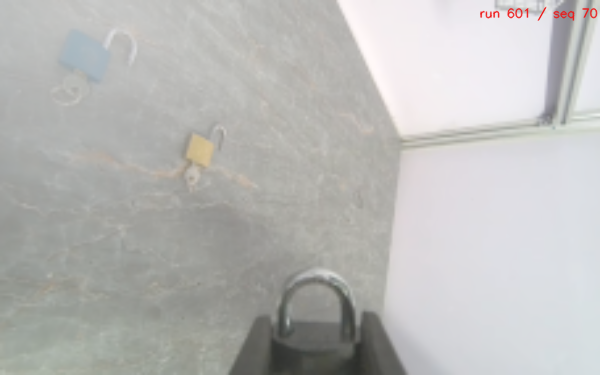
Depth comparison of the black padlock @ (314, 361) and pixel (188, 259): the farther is pixel (188, 259).
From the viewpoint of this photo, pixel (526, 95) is sixty-two centimetres away.
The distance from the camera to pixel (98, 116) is twenty-one centimetres.
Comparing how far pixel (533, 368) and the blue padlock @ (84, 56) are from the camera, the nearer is the blue padlock @ (84, 56).
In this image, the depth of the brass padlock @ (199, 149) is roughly twenty-six centimetres.
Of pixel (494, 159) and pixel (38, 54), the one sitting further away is pixel (494, 159).
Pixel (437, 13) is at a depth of fifty-two centimetres.
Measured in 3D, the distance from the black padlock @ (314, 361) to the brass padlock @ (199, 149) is twenty-two centimetres.
